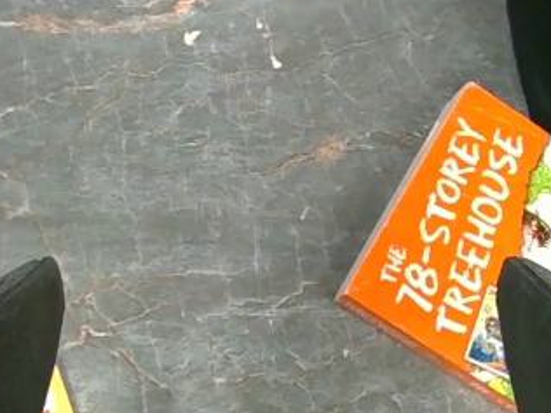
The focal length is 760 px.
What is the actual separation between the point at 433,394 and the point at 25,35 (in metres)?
0.276

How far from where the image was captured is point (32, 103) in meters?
0.381

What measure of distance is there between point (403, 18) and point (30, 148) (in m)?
0.217

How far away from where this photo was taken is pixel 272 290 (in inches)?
14.71

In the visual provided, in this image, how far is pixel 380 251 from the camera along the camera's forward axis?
36.0cm

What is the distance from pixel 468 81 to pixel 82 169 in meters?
0.201

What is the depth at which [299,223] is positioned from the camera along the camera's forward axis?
0.385 meters

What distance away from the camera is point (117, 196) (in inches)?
14.76

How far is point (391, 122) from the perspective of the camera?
16.09 inches

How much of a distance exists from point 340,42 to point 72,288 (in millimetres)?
195

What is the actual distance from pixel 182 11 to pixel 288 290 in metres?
0.162

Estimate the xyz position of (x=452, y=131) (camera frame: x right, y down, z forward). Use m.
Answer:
(0.089, -0.038, 0.379)

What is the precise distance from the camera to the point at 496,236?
371 mm

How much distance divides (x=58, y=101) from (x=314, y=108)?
0.133 meters

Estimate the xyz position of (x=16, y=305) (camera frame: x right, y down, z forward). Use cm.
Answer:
(-4.2, 1.6, 12.4)

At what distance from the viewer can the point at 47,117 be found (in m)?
0.381

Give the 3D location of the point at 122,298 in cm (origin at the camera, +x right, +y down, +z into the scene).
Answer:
(-7.3, 4.4, 36.2)

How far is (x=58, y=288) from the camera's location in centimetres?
15.0
